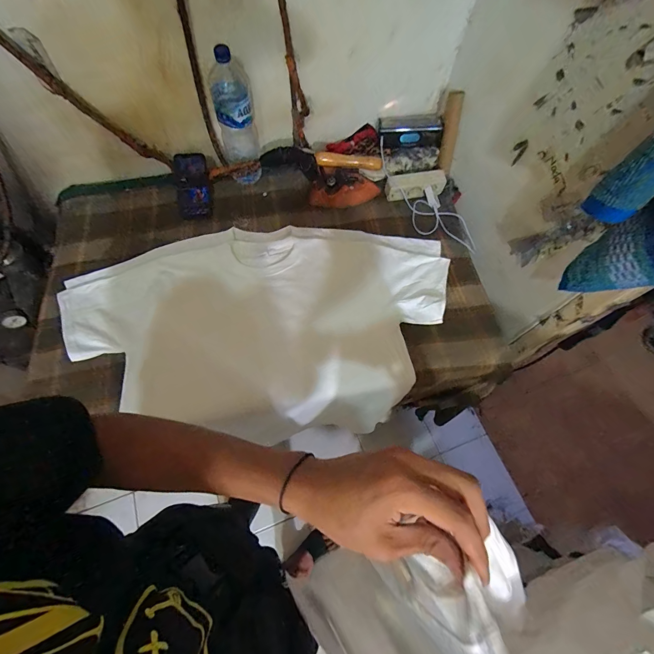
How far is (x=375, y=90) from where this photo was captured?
859mm

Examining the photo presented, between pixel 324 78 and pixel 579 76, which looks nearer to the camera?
pixel 579 76

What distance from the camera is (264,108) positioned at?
81.2cm

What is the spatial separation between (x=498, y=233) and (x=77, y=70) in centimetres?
107.5

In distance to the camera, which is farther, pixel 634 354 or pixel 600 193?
pixel 634 354

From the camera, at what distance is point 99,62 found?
2.441 feet

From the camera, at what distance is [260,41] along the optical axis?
70.1cm

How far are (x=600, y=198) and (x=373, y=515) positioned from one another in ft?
1.74

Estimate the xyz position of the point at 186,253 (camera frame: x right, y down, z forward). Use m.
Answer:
(-0.345, -0.182, 0.811)

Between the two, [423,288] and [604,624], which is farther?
[423,288]

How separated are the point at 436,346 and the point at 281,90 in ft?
2.31

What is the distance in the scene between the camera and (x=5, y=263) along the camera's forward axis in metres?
0.92

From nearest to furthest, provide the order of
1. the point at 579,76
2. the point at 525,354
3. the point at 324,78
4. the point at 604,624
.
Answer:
the point at 604,624 < the point at 579,76 < the point at 324,78 < the point at 525,354

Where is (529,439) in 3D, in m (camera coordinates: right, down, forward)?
(0.950, 0.526, 1.548)

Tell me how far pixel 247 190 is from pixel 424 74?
54.1 cm

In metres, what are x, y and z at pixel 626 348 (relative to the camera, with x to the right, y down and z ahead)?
(1.739, 0.126, 1.920)

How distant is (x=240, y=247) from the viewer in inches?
32.52

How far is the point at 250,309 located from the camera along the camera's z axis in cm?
76.8

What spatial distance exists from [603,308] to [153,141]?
4.012 ft

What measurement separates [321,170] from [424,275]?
38.4cm

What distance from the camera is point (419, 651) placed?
0.35 metres

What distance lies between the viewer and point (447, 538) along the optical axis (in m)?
0.24

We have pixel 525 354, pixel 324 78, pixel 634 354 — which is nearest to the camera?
pixel 324 78
